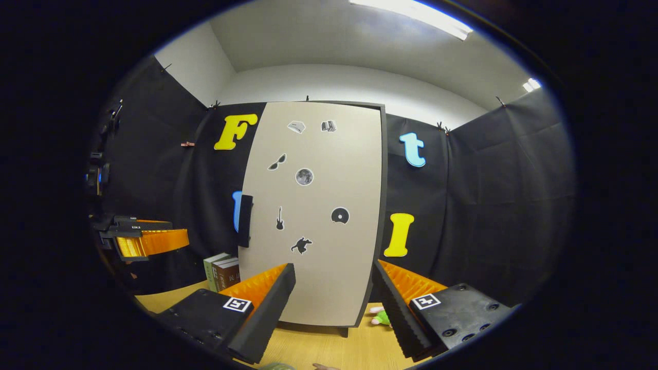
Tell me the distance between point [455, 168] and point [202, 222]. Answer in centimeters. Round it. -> 156 centimetres
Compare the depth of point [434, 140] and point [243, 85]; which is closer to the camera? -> point [434, 140]
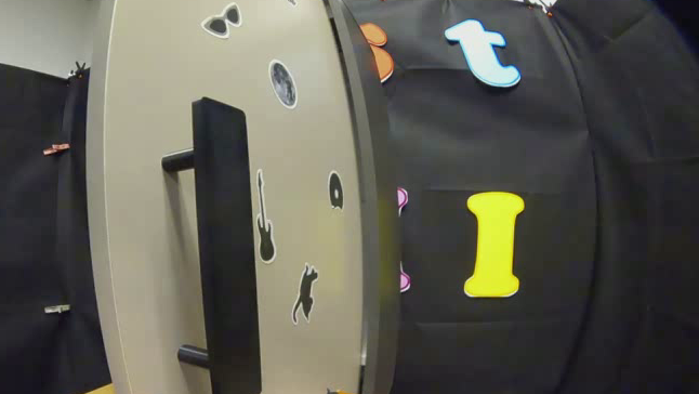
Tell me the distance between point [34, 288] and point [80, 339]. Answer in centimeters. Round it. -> 28 centimetres
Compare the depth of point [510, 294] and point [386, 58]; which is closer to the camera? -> point [510, 294]
